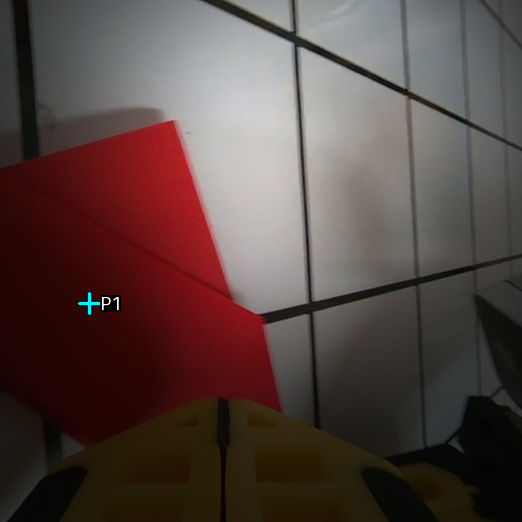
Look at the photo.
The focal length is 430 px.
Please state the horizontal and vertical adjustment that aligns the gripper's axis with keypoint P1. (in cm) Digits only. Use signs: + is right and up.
-3.1, 2.0

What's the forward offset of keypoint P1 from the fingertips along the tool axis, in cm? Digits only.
1.5

